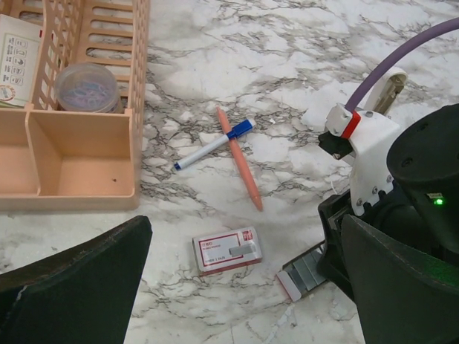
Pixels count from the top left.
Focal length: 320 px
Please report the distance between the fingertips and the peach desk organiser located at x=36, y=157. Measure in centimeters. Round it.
Around 24 cm, I'd say.

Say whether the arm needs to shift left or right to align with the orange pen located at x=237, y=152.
The answer is left.

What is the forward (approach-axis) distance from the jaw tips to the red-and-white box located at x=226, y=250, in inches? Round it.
Around 3 in to go.

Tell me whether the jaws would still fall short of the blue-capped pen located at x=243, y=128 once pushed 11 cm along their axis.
yes

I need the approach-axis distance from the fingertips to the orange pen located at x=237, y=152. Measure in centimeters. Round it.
Estimated 20 cm.

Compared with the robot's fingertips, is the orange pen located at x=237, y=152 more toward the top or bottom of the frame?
The orange pen located at x=237, y=152 is closer to the top edge than the robot's fingertips.

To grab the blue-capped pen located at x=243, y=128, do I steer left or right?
Left, judging by the image.

